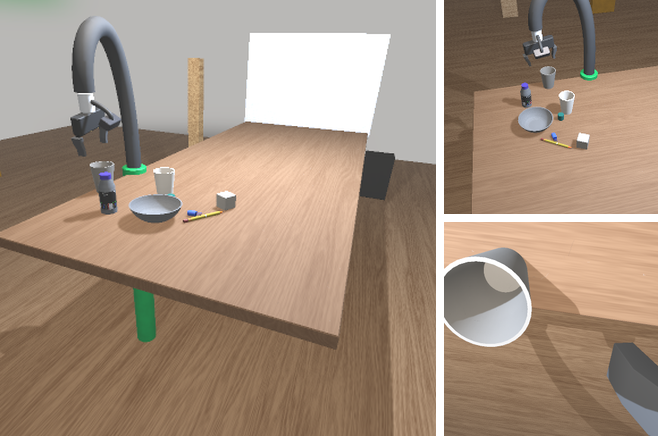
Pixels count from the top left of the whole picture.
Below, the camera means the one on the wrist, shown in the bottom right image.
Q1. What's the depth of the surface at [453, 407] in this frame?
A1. 166.5 cm.

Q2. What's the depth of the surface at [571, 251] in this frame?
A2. 21.2 cm.

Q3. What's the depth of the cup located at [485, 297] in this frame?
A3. 20.7 cm.

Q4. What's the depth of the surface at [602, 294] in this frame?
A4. 23.8 cm.

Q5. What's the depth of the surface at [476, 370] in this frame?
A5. 143.0 cm.

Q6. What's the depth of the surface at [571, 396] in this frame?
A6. 156.8 cm.

